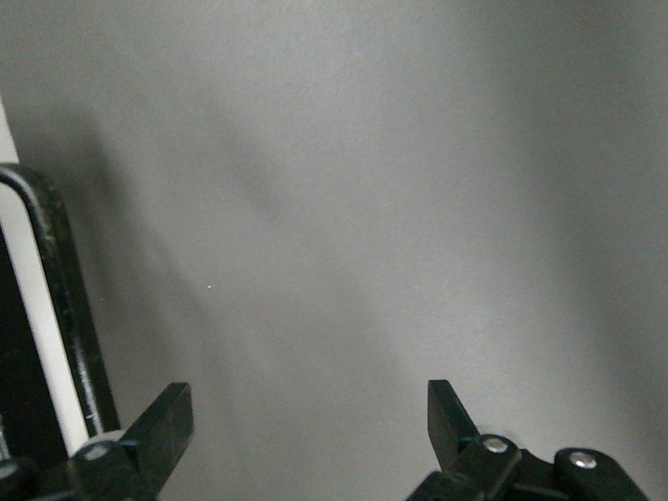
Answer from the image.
> Find a black handle. Give the pixel, then the depth in metres.
(66, 303), 0.158 m
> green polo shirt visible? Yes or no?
No.
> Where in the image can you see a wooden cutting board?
Not in this picture.
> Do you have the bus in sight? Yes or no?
No.
